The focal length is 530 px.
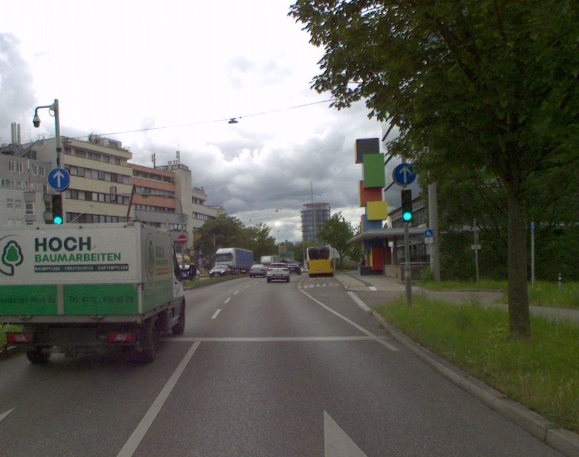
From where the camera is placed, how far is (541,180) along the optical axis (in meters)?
30.1

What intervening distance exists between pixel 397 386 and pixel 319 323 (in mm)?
6490

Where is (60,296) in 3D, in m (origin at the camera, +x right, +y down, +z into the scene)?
(-2.80, 0.81, 6.13)

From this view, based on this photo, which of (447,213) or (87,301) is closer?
(87,301)

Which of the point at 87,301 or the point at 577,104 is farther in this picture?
the point at 577,104

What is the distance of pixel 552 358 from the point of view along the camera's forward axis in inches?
263

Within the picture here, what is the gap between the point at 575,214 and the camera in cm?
2850

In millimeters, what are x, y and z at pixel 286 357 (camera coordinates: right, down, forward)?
(-101, 2064, 8597)

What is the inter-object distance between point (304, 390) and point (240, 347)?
11.0 feet

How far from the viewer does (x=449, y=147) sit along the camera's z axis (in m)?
8.51

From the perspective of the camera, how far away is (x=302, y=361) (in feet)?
27.1

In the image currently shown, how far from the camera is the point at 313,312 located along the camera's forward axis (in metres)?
16.0

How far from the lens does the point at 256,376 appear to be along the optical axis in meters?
7.13

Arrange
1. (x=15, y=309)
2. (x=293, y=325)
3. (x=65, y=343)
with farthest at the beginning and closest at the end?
1. (x=293, y=325)
2. (x=65, y=343)
3. (x=15, y=309)

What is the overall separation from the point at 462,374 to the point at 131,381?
416 centimetres

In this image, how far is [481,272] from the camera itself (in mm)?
30641

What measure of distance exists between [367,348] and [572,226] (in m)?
21.8

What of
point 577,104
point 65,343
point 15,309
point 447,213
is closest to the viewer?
point 15,309

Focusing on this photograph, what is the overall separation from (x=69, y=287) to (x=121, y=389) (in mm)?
1412

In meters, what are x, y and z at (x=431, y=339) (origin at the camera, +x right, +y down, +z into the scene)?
(2.26, 1.82, 9.05)

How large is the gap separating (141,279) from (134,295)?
1.73ft

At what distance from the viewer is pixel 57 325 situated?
6138mm

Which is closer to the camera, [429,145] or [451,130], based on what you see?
[451,130]
